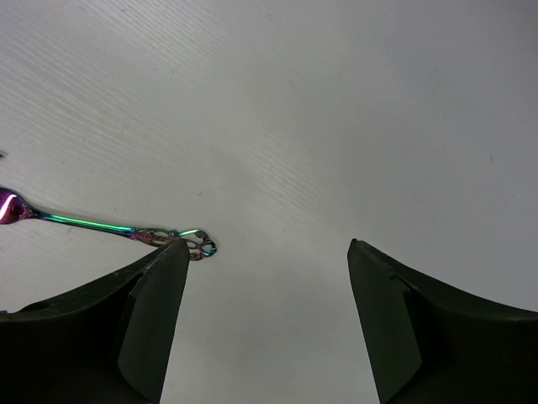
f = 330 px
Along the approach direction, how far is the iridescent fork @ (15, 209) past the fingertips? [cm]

6.2cm from the fingertips.

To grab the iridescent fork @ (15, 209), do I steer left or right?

Left!

